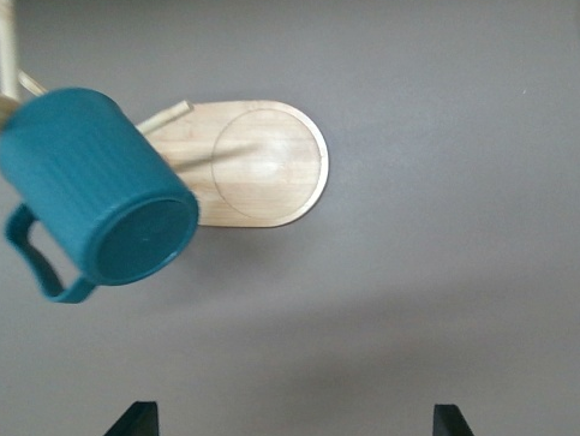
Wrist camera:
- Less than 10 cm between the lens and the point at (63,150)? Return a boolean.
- False
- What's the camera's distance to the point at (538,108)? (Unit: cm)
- 48.0 cm.
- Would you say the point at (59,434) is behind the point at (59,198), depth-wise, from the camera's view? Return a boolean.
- True
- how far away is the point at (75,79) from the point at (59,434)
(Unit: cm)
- 39.6 cm.
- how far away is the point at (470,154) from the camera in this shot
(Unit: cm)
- 48.7 cm.
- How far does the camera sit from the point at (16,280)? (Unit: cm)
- 54.1 cm.
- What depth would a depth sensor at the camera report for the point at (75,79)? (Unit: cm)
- 53.5 cm.
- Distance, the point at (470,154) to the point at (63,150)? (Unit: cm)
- 38.9 cm.
